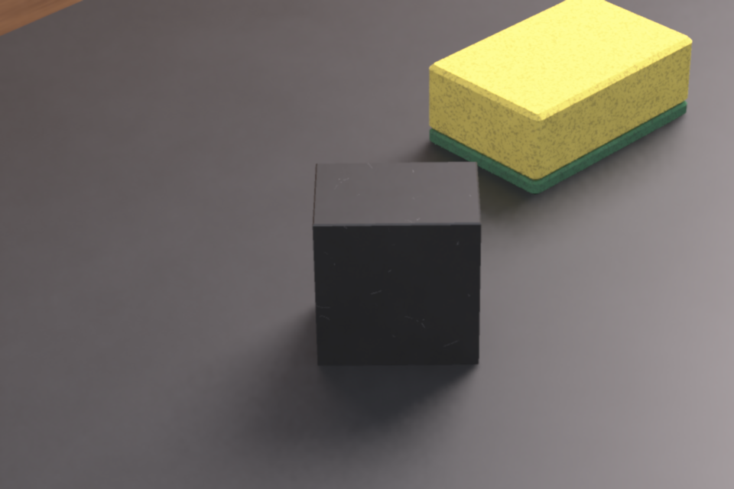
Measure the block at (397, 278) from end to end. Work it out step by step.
Real span ≈ 7.2 cm
Edges: (396, 163), (398, 365)
Span in the image = √((398 − 396)² + (365 − 163)²) = 202 px
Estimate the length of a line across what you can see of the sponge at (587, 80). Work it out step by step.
Real span ≈ 11.2 cm
Edges: (444, 148), (683, 35)
Span in the image = √((683 − 444)² + (148 − 35)²) = 264 px
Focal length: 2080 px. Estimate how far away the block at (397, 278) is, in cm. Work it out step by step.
Distance from the camera = focal length × real span ÷ span in the image = 2080 × 7.2 ÷ 202 = 74.1 cm
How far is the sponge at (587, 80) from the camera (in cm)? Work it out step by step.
Distance from the camera = focal length × real span ÷ span in the image = 2080 × 11.2 ÷ 264 = 88.2 cm
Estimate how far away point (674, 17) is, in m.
0.973
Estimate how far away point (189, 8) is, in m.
0.989
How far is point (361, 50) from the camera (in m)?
0.951
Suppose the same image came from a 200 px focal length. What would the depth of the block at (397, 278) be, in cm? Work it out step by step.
Distance from the camera = focal length × real span ÷ span in the image = 200 × 7.2 ÷ 202 = 7.1 cm
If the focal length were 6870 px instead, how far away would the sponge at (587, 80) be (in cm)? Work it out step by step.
Distance from the camera = focal length × real span ÷ span in the image = 6870 × 11.2 ÷ 264 = 291.5 cm
